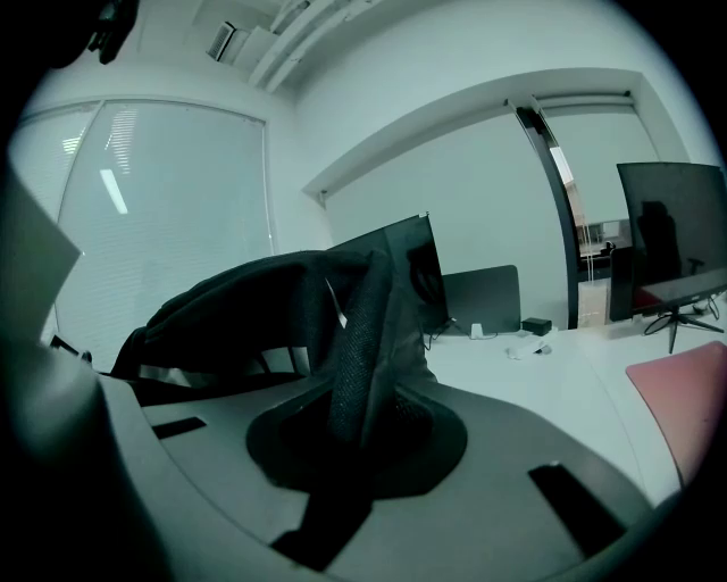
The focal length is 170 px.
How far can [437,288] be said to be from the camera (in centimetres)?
50.1

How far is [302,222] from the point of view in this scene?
1077 millimetres

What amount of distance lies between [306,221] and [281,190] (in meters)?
0.27

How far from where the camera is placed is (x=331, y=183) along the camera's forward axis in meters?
1.10

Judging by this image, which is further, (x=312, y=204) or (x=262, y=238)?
(x=312, y=204)

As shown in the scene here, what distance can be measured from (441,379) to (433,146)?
1036 millimetres

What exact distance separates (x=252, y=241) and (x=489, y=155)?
1.29 meters

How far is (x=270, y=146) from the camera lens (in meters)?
0.91

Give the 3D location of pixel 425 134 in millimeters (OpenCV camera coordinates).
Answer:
(326, -820, 702)

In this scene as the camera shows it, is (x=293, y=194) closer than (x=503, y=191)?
No

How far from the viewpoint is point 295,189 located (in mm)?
1052

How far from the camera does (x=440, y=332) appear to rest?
0.68 m

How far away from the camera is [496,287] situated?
1.661ft

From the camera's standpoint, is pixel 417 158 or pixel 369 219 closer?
pixel 417 158

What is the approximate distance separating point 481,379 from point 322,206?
1.35 meters

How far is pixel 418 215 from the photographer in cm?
47.6

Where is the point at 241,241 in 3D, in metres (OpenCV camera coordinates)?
(-0.670, -0.256, 0.802)
